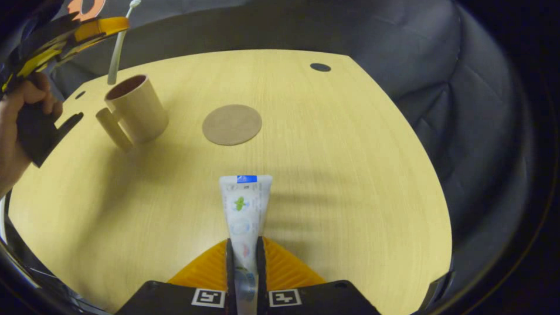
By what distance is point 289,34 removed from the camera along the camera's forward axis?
0.452 metres

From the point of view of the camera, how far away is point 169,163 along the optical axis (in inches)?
8.51

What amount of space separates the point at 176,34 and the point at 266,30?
0.905 feet

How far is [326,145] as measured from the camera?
0.256 m

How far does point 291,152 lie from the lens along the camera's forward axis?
243 millimetres

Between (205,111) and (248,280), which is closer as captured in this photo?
(248,280)

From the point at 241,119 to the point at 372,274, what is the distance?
0.960ft

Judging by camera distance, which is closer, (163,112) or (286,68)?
(163,112)

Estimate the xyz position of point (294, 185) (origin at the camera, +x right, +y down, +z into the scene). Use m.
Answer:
(0.017, 0.035, 0.214)

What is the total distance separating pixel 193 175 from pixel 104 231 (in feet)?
0.509

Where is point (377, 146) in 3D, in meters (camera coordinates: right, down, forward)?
(0.152, -0.018, 0.265)

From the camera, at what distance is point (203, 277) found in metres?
0.076

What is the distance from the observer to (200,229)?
0.560 feet

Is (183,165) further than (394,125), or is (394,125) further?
(394,125)

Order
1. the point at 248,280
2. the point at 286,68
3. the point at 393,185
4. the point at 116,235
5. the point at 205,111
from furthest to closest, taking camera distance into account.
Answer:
the point at 286,68 > the point at 205,111 > the point at 393,185 > the point at 116,235 > the point at 248,280

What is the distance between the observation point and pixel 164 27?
1.179ft

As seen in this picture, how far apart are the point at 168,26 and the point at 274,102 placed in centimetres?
47.3

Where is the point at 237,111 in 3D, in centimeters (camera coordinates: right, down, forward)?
(-6.5, -8.4, 28.7)

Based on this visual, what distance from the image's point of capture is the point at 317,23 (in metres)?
0.411

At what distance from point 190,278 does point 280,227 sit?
11.9 cm

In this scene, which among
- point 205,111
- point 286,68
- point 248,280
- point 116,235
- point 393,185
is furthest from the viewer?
point 286,68

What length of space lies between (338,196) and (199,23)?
602 millimetres

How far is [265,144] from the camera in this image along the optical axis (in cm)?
24.8
